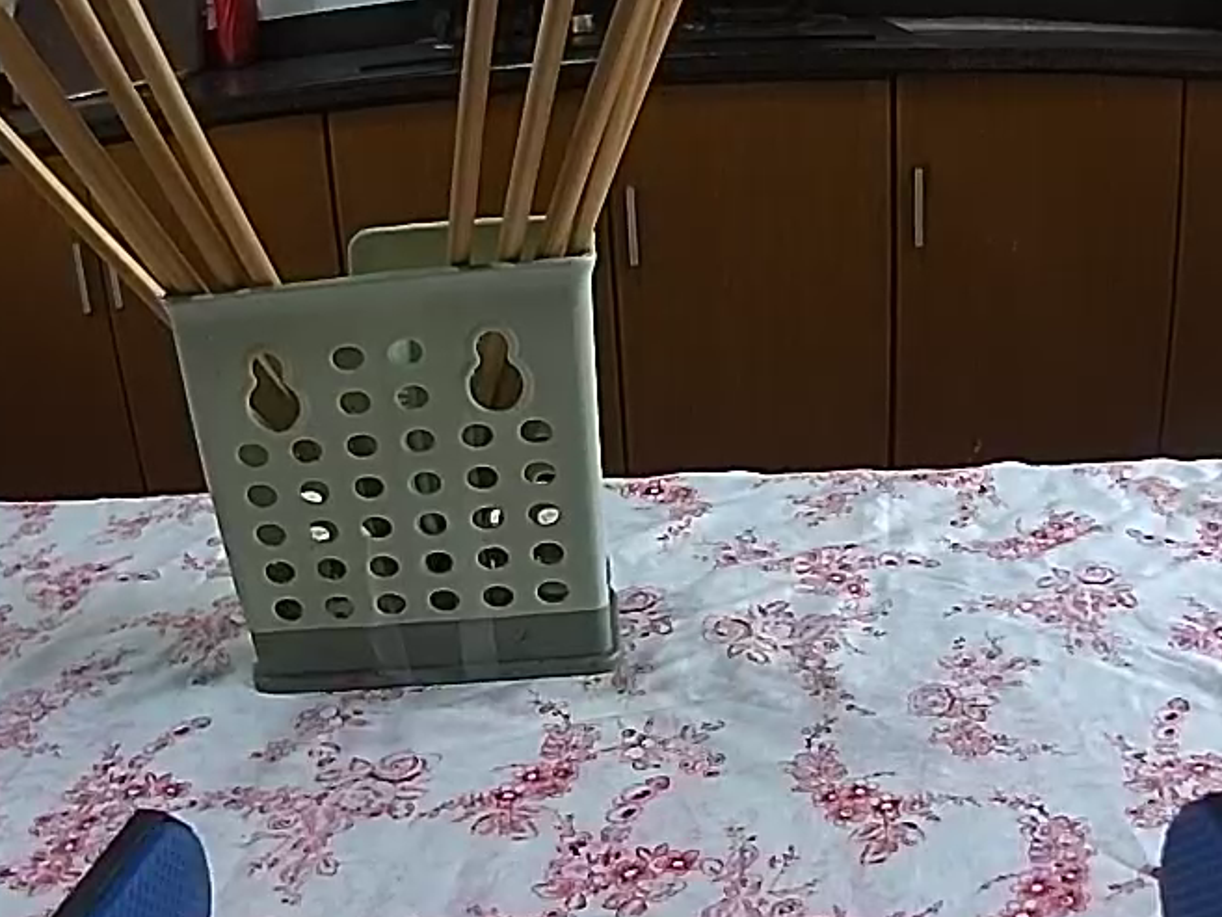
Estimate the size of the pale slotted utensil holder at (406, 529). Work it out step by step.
Actual size: about 15.8 cm
Edge pixels: (374, 231), (403, 683)
Apparent size = sqrt((403 - 374)^2 + (683 - 231)^2) = 453 px
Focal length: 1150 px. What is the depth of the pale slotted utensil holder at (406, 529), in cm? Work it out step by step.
Distance from the camera = focal length * actual size / apparent size = 1150 * 15.8 / 453 = 40.1 cm
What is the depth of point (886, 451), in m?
1.665
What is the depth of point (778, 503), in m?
0.510
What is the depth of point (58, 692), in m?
0.382
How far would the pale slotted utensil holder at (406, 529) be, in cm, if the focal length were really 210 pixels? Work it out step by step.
Distance from the camera = focal length * actual size / apparent size = 210 * 15.8 / 453 = 7.3 cm
